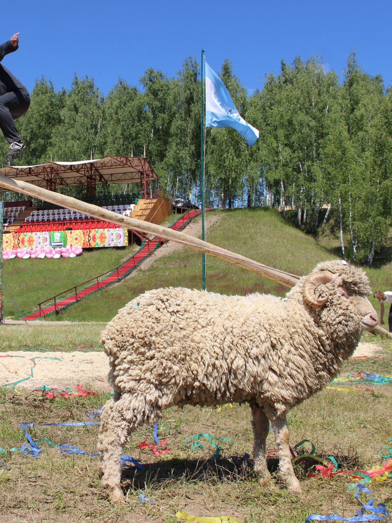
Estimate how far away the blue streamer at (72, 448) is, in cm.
516.0
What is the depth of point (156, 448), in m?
5.39
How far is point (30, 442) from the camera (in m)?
5.10
